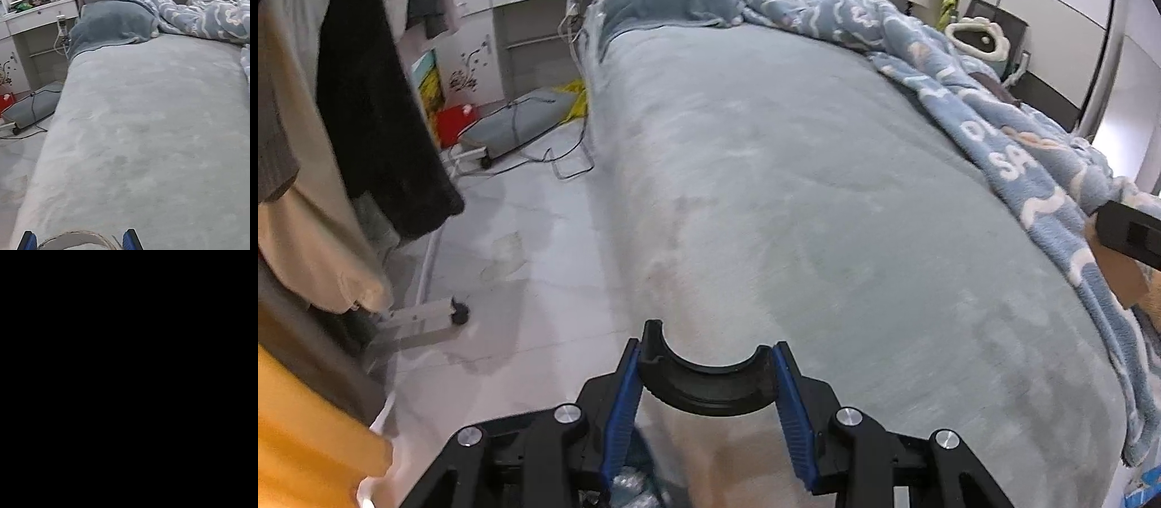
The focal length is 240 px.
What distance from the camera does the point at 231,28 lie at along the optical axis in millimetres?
767

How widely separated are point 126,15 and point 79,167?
859 mm

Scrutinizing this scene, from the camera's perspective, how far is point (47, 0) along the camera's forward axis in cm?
151.5

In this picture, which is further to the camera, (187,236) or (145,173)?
(145,173)

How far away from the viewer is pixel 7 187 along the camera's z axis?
3.124 ft

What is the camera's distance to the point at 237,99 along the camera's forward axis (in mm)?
465

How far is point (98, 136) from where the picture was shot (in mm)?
409

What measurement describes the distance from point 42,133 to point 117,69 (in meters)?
0.780

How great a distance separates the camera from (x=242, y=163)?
1.015 feet

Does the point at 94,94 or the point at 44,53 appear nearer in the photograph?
the point at 94,94

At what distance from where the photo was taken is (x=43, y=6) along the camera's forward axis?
1.393 m

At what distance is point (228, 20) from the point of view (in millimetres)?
772

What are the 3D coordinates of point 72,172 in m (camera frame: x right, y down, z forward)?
(-0.077, 0.069, 0.340)

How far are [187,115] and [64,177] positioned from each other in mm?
244

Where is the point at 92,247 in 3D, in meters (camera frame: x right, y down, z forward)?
(-0.031, 0.127, 0.227)

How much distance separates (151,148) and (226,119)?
0.516ft

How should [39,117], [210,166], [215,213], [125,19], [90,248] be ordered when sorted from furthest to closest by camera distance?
1. [39,117]
2. [125,19]
3. [210,166]
4. [215,213]
5. [90,248]

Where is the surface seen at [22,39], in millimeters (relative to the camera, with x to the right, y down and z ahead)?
(-729, -680, 1623)

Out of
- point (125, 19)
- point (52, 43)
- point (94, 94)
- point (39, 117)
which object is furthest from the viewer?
point (52, 43)

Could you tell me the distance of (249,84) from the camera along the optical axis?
0.452 meters

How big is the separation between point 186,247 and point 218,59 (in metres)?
0.613

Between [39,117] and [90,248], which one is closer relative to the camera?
[90,248]

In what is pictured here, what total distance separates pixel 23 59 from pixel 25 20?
318mm
